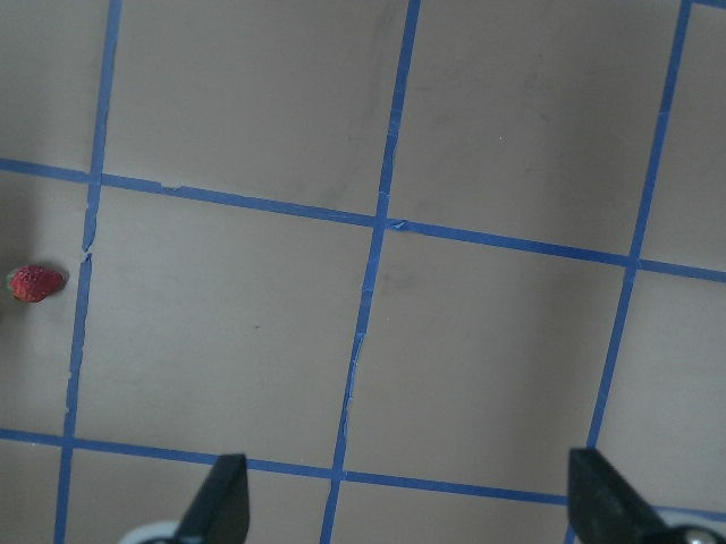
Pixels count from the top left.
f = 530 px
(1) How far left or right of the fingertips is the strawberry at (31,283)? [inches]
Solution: It's 11.2 inches left.
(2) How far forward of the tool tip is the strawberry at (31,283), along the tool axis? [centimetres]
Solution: 26.3 centimetres ahead.
